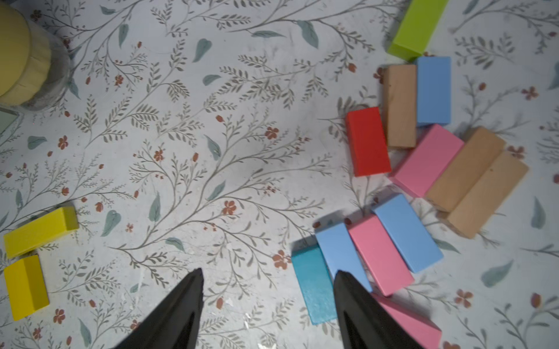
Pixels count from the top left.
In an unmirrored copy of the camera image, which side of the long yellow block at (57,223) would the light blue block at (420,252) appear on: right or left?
right
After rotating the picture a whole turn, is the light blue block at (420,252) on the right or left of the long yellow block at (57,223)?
right
